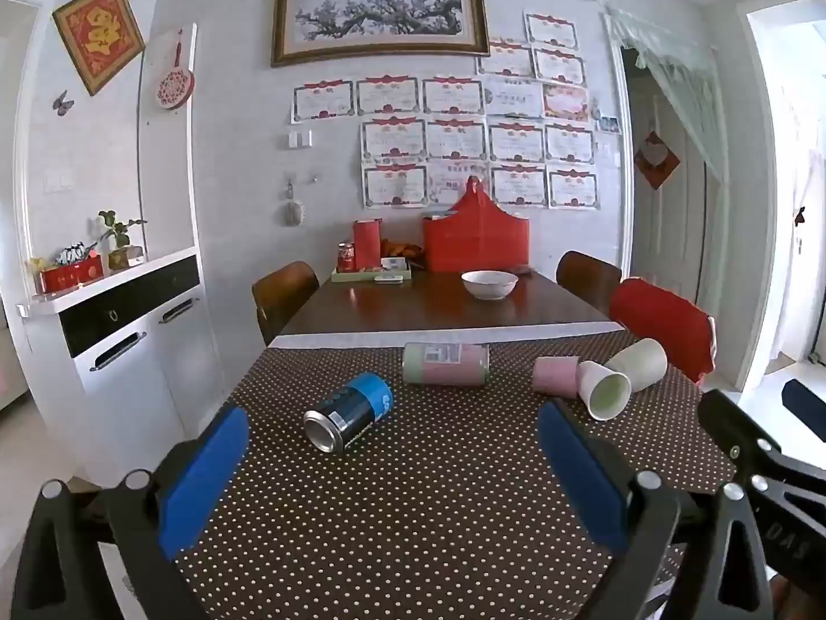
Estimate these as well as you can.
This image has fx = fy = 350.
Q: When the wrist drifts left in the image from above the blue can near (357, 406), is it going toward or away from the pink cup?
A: away from
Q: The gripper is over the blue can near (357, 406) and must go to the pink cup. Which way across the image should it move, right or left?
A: right
